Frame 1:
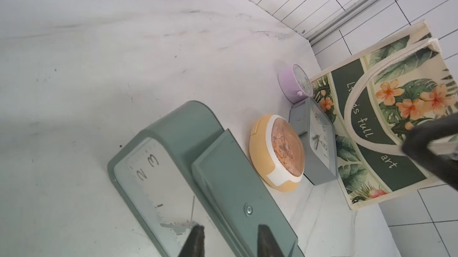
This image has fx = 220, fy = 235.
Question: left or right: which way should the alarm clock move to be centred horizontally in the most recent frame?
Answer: Left.

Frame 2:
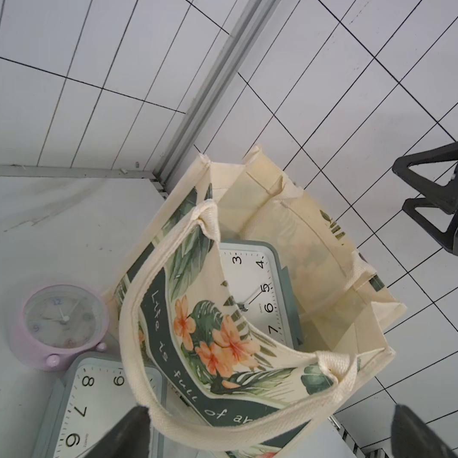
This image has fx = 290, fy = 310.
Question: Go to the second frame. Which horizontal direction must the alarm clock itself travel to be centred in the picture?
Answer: Right.

